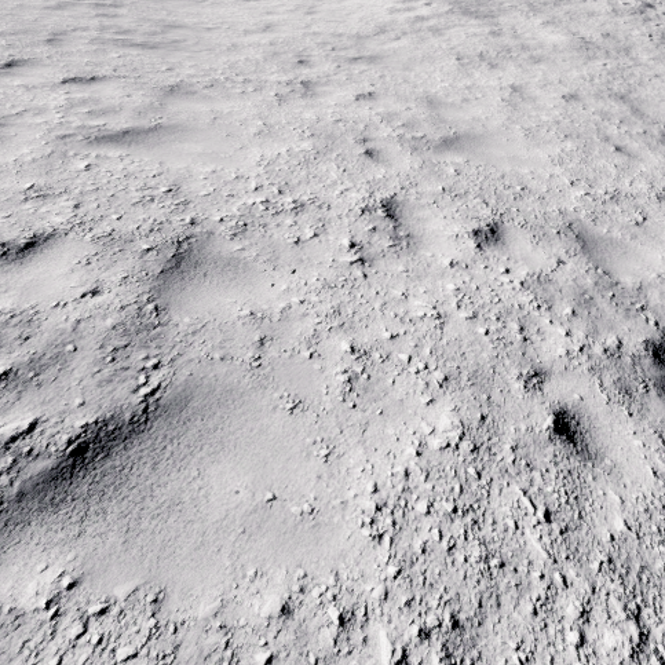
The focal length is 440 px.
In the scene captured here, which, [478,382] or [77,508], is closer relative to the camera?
[77,508]

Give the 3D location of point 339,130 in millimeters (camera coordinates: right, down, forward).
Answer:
(120, -2809, 6064)

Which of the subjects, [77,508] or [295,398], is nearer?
[77,508]

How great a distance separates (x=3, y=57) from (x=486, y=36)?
33.2ft

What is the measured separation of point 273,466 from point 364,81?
7651 mm

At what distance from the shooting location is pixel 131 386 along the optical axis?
2.72 meters

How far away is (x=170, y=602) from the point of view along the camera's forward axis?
196 cm

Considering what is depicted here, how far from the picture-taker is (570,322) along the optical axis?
3.59m

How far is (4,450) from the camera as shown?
2.35 metres

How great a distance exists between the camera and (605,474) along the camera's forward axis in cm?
260

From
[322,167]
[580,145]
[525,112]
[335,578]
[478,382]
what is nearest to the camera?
[335,578]

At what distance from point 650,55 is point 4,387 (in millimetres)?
14524

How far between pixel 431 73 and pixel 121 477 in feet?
30.2

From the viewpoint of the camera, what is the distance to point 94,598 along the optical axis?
1948 millimetres

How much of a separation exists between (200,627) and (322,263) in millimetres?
2704

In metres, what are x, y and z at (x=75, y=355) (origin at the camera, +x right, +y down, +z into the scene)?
(-1.55, 0.14, 2.82)

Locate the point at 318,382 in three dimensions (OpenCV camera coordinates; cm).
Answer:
(-8, 32, 292)

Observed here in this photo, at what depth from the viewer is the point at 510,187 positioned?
17.5 feet

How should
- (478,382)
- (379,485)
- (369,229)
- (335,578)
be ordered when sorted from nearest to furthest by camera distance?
1. (335,578)
2. (379,485)
3. (478,382)
4. (369,229)

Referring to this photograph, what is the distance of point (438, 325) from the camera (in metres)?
3.41

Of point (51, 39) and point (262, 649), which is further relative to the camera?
point (51, 39)

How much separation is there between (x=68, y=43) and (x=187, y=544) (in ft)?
28.4

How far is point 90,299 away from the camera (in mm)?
3183
